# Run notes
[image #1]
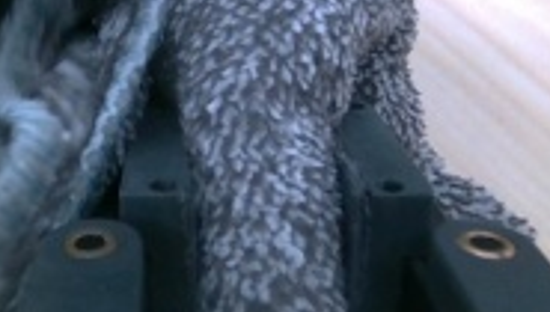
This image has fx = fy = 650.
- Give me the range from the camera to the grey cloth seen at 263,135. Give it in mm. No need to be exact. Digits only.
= 80
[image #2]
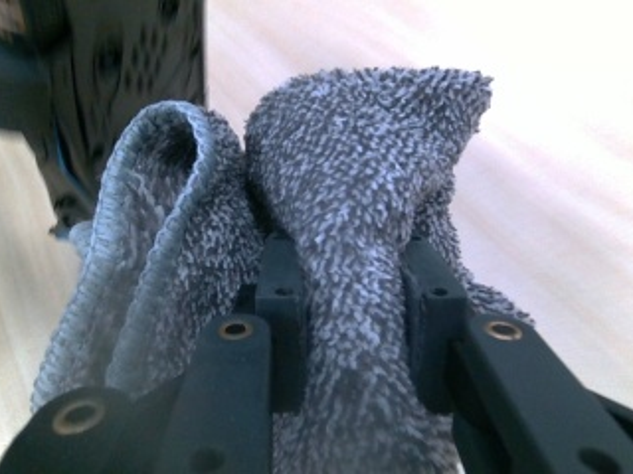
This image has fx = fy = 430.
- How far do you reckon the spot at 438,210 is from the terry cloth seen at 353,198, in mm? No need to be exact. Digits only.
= 32
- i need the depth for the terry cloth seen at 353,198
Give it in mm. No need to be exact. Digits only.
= 83
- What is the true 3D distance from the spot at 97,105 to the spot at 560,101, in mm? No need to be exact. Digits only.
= 240
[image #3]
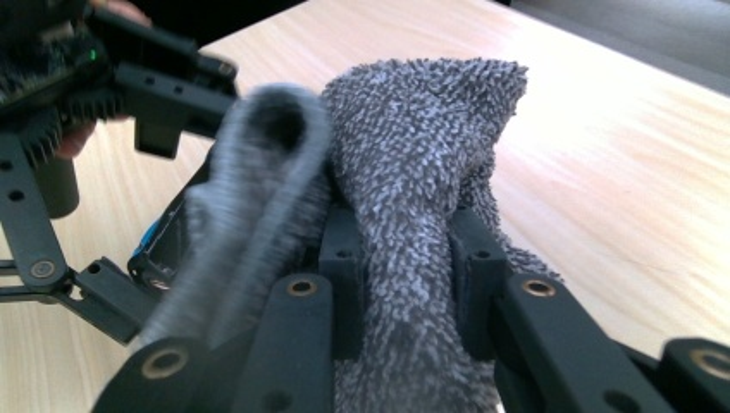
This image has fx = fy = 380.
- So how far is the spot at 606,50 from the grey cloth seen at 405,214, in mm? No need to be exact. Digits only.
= 400
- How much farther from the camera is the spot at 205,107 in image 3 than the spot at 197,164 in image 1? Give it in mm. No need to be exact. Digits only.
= 66
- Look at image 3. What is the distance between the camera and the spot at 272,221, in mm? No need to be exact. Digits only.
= 86
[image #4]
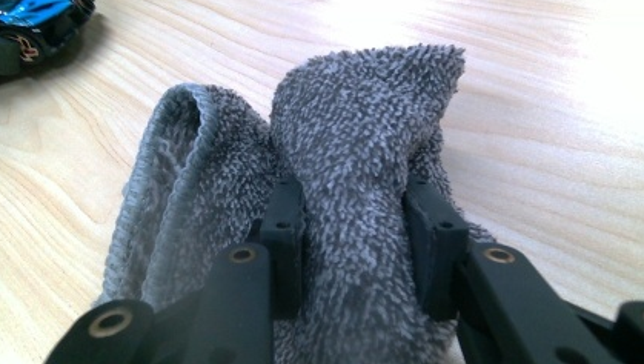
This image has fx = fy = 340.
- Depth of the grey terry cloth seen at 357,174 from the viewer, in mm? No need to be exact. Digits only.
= 84
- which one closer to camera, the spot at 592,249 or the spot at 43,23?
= spot at 592,249
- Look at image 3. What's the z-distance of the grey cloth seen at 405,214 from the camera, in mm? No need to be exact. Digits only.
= 79
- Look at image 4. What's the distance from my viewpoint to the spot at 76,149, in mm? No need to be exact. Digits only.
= 177
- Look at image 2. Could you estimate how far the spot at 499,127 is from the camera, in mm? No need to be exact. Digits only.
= 235
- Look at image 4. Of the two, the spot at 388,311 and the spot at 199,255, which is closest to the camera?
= spot at 388,311
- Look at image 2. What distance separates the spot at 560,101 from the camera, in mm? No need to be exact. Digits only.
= 241
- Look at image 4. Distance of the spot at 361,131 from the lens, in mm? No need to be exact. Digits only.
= 89
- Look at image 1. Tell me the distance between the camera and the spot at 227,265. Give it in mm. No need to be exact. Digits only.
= 75
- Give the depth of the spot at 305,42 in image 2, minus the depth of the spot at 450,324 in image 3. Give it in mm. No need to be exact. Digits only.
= 219
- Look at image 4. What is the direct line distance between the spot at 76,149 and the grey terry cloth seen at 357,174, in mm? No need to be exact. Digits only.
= 169
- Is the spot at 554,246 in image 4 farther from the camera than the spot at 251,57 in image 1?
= Yes.
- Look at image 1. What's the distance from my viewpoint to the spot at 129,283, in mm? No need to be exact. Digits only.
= 63
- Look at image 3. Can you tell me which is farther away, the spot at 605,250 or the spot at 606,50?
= spot at 606,50
